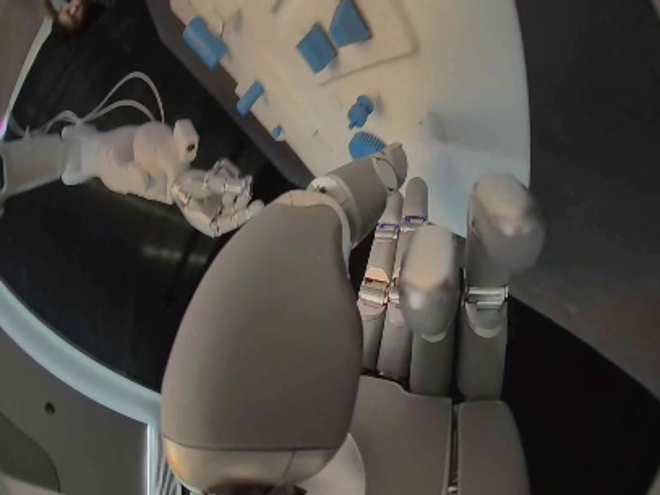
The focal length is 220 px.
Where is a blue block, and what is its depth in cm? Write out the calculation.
Location: (318, 51)
Edges: (307, 34), (327, 64)
Size in the image = √((327 − 307)² + (64 − 34)²) = 36 px
Physical size ≈ 2.1 cm
Depth = focal length × physical size / size in the image = 220 × 2.1 / 36 = 12.8 cm
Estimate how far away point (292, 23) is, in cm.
13.5
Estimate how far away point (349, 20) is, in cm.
9.2
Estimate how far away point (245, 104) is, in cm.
23.7
